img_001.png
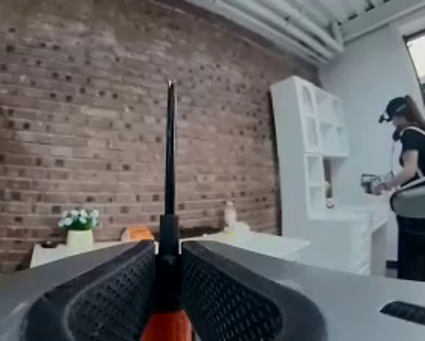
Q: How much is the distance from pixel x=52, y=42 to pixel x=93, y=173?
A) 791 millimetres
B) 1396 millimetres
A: A) 791 millimetres
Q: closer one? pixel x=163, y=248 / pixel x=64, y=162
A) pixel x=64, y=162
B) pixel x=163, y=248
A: B) pixel x=163, y=248
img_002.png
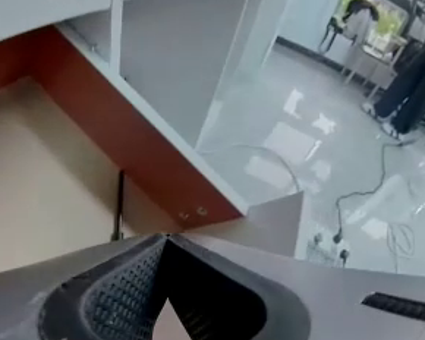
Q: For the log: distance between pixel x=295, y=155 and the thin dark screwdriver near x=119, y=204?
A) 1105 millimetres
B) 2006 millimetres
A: A) 1105 millimetres
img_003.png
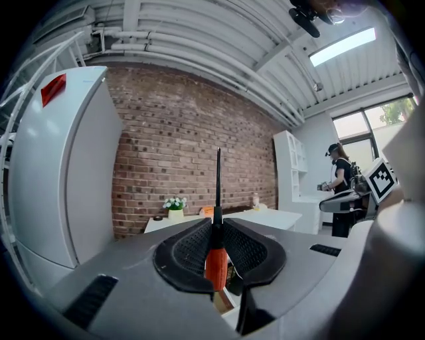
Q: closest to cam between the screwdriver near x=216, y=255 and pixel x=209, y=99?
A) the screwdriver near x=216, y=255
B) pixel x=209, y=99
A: A) the screwdriver near x=216, y=255
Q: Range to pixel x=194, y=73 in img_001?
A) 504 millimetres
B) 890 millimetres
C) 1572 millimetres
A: C) 1572 millimetres
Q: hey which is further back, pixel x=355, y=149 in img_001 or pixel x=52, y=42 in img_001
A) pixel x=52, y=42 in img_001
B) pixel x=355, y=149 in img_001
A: B) pixel x=355, y=149 in img_001
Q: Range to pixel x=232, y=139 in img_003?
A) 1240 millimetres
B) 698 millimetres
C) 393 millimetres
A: A) 1240 millimetres
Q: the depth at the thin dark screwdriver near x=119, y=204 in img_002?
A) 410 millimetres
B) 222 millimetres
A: B) 222 millimetres
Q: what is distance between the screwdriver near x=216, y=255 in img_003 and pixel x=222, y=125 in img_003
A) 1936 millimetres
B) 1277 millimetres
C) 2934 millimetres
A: B) 1277 millimetres
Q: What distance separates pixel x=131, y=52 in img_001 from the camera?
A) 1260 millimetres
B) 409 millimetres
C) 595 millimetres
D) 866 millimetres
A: A) 1260 millimetres
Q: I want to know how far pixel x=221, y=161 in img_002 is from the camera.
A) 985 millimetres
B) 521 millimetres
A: A) 985 millimetres
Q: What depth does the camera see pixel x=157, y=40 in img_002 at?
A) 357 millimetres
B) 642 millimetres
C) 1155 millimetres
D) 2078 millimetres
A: B) 642 millimetres
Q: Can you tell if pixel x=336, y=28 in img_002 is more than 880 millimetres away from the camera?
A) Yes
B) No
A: A) Yes
